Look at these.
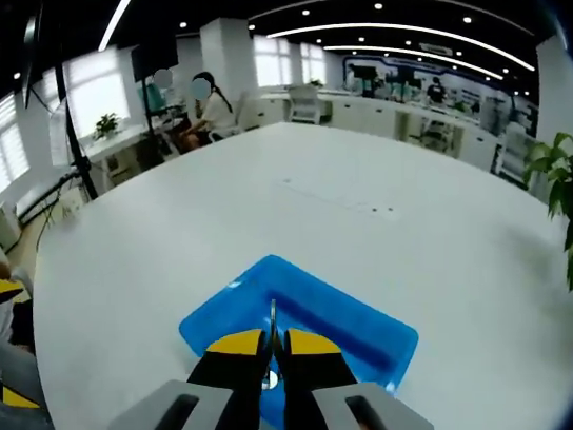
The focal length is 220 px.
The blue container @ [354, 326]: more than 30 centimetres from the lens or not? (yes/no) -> No
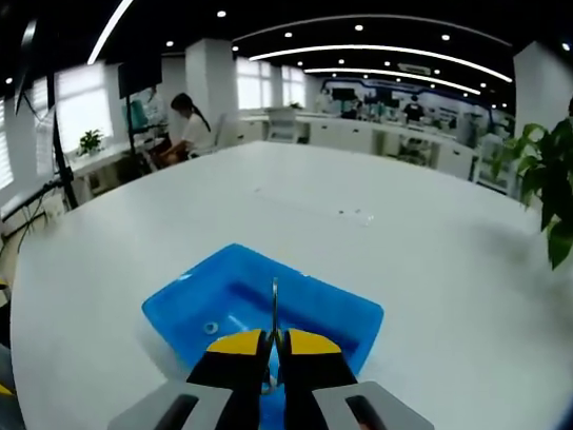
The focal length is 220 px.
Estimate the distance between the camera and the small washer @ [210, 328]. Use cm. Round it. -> 19 centimetres
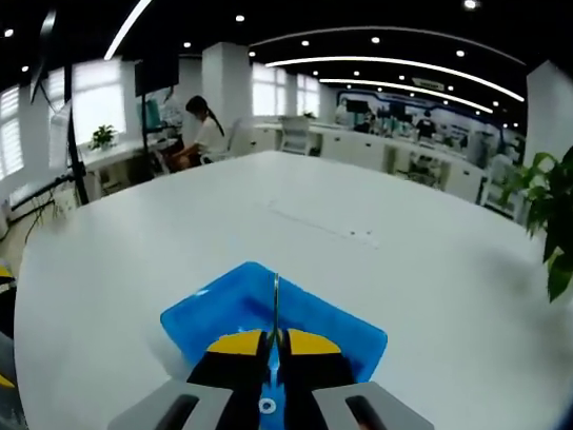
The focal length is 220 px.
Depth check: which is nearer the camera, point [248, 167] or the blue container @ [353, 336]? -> The blue container @ [353, 336]
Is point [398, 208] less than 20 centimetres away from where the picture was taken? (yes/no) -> No
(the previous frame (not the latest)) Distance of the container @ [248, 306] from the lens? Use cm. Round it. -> 22 centimetres
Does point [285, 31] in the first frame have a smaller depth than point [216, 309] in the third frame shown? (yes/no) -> No
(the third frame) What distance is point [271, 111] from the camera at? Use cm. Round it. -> 539 centimetres
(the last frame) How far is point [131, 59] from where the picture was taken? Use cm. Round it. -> 273 centimetres
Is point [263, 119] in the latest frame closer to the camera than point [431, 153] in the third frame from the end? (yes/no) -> No
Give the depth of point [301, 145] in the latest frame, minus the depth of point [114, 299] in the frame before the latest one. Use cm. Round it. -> 266 centimetres
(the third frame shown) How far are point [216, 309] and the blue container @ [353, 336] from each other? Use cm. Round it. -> 14 centimetres
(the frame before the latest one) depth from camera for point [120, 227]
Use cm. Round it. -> 36 centimetres
